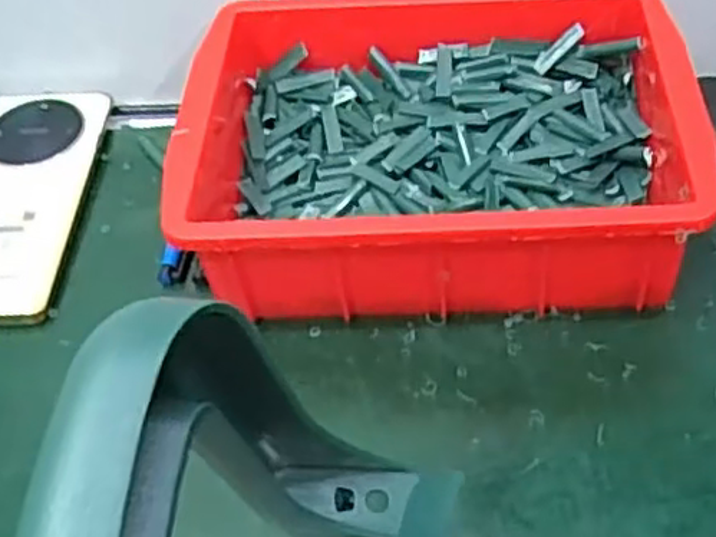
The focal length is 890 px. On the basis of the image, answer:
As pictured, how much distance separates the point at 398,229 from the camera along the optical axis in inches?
15.92

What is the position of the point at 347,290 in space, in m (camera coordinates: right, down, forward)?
(-0.004, 0.010, 0.417)

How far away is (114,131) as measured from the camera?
1.800 ft

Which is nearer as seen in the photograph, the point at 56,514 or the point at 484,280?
the point at 56,514

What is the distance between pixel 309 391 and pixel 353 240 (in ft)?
0.25

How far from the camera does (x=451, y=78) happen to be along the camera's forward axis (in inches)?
19.46

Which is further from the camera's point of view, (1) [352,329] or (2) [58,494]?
(1) [352,329]

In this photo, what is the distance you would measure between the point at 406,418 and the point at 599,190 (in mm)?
158

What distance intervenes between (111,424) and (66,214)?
35.4cm

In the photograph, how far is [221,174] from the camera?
483 millimetres

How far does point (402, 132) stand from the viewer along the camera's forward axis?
0.48 m

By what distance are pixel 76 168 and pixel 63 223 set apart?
0.130 feet

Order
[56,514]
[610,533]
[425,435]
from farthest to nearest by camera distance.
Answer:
[425,435]
[610,533]
[56,514]

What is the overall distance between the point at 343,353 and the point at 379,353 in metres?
0.02

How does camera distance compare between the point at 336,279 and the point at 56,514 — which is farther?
the point at 336,279

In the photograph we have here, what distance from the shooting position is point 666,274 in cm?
40.3

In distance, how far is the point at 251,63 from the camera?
51.4cm

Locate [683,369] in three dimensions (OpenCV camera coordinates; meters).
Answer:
(0.149, 0.047, 0.399)

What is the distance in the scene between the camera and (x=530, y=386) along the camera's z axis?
402 millimetres

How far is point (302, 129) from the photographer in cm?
50.0

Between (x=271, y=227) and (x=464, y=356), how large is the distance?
108 mm

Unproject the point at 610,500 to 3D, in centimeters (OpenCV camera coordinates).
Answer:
(10.4, 9.6, 36.2)

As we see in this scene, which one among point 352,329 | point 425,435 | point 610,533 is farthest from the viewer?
point 352,329
